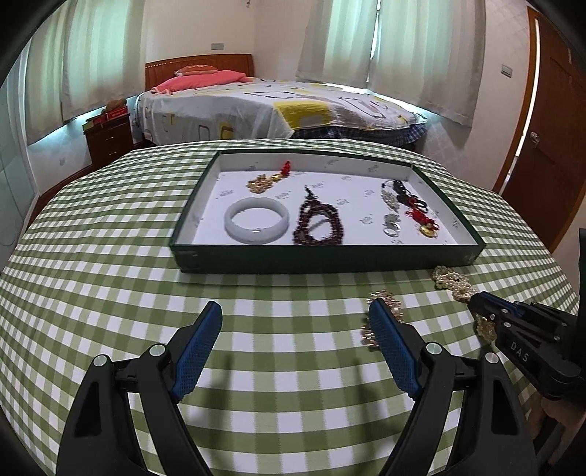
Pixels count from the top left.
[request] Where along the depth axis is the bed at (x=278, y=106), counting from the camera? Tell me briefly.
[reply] The range from the camera to the bed at (x=278, y=106) is 20.4 in.
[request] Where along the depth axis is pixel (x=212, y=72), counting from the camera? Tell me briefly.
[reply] The range from the camera to pixel (x=212, y=72) is 62.4 in.
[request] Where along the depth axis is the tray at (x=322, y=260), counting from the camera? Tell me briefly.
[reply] The range from the camera to the tray at (x=322, y=260) is 7.2 in.
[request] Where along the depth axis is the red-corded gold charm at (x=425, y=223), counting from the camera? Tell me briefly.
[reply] The range from the camera to the red-corded gold charm at (x=425, y=223) is 10.3 in.
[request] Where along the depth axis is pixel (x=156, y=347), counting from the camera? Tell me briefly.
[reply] The range from the camera to pixel (x=156, y=347) is 2.7 in.
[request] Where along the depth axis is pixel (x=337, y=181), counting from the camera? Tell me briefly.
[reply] The range from the camera to pixel (x=337, y=181) is 12.9 in.
